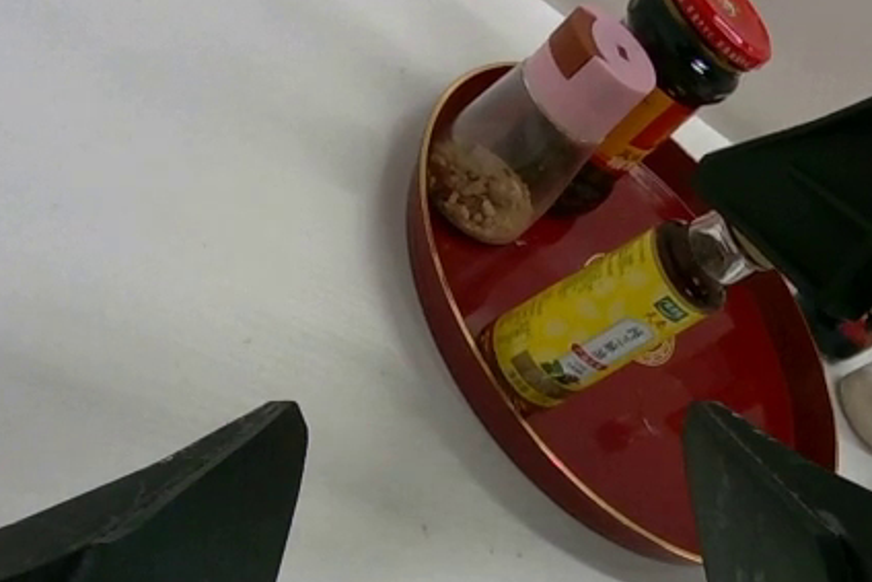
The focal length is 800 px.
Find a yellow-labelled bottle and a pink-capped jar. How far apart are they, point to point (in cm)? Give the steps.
Yellow-labelled bottle: at (574, 334), depth ≈ 29.9 cm
Pink-capped jar: at (515, 149), depth ≈ 35.3 cm
Difference across the image ≈ 8.4 cm
Depth difference = 35.3 − 29.9 = 5.4 cm
Distance = √(difference across the image² + depth difference²) = √(8.4² + 5.4²) = 10.0 cm
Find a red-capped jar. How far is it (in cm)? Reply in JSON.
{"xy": [698, 25], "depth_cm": 34.8}
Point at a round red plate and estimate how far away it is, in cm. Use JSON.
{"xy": [601, 451], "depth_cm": 37.0}
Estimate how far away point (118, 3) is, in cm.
32.3
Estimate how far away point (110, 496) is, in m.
0.097
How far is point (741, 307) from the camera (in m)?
0.529
